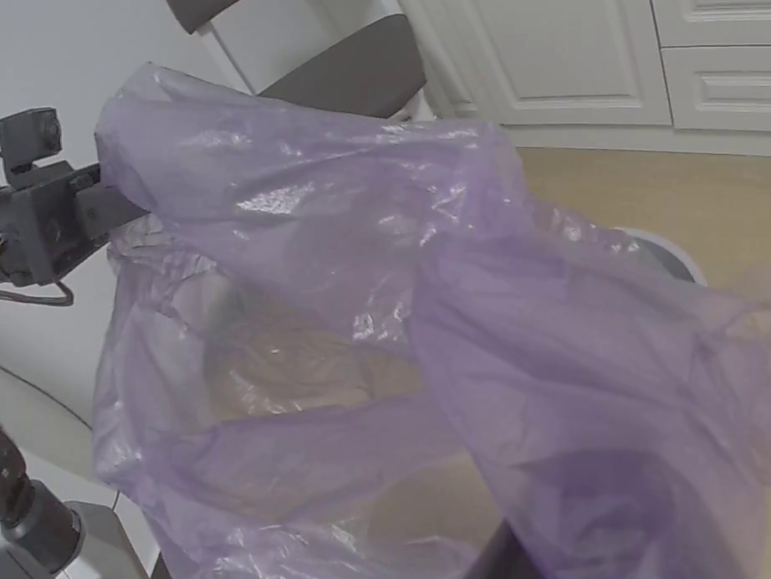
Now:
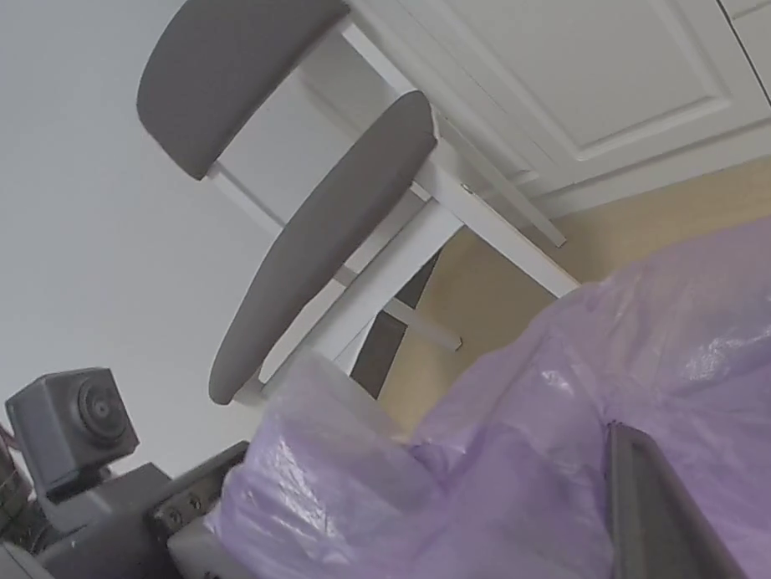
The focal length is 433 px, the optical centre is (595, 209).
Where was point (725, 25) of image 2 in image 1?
[656, 50]
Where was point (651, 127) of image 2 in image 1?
[578, 102]
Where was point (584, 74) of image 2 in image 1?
[539, 46]
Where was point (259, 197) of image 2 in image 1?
[237, 60]
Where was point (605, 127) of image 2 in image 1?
[543, 90]
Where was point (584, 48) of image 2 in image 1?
[546, 27]
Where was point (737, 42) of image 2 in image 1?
[661, 65]
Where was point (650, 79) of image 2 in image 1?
[588, 67]
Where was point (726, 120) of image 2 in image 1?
[635, 116]
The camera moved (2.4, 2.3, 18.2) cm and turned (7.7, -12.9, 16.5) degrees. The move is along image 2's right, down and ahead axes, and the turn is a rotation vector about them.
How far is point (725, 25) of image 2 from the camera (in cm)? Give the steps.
Match in image 1: (656, 50)
Lens distortion: too large to triangulate
Depth by eye ≈ 53.3 cm
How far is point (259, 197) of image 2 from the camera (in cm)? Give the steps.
Match in image 1: (237, 60)
Lens distortion: too large to triangulate
Depth by eye ≈ 66.8 cm
